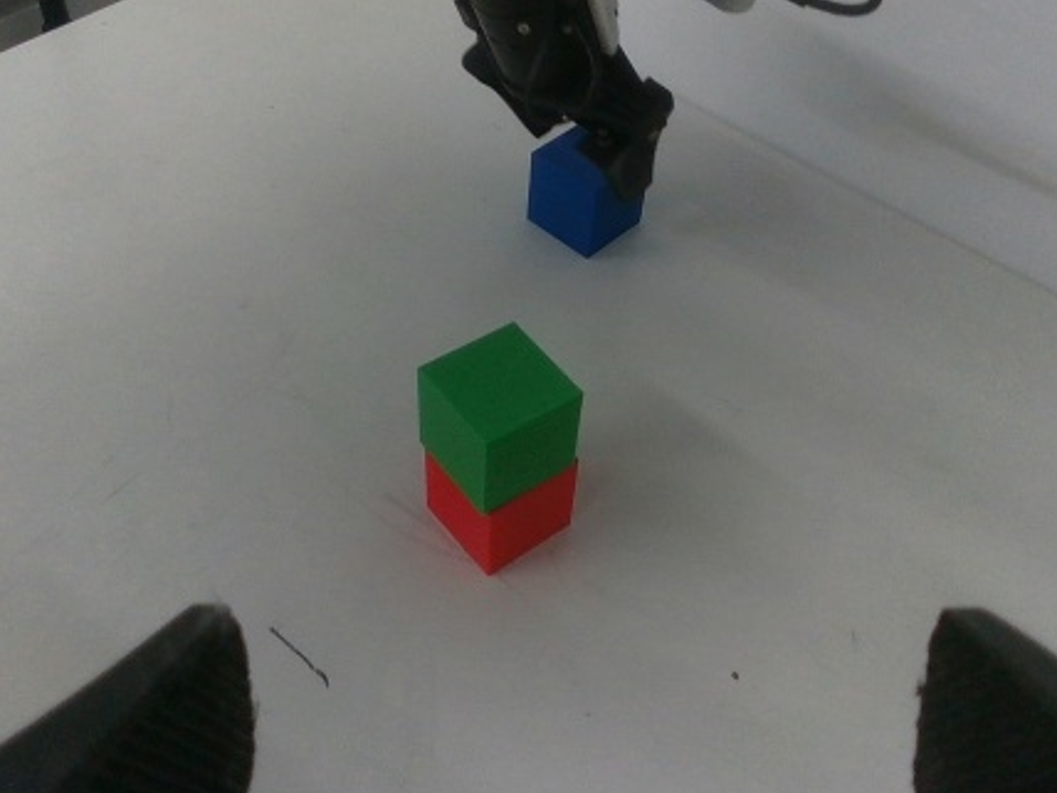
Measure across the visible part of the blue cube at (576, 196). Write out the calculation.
Physical span ≈ 6.9 cm
Edge pixels: (535, 150), (612, 237)
Span in the image = √((612 - 535)² + (237 - 150)²) = 116 px
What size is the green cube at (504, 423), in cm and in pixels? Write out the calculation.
Physical span ≈ 6.8 cm
Edge pixels: (463, 346), (537, 483)
Span in the image = √((537 - 463)² + (483 - 346)²) = 156 px
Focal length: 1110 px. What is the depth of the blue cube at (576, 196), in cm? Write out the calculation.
Depth = focal length × physical span / span in the image = 1110 × 6.9 / 116 = 66.0 cm
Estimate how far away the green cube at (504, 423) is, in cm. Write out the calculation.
Depth = focal length × physical span / span in the image = 1110 × 6.8 / 156 = 48.4 cm
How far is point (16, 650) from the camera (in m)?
0.47
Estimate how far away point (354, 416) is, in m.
0.57
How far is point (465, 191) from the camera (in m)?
0.70
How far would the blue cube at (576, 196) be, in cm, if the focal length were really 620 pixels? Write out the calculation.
Depth = focal length × physical span / span in the image = 620 × 6.9 / 116 = 36.9 cm
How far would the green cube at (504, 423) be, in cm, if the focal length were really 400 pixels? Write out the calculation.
Depth = focal length × physical span / span in the image = 400 × 6.8 / 156 = 17.4 cm
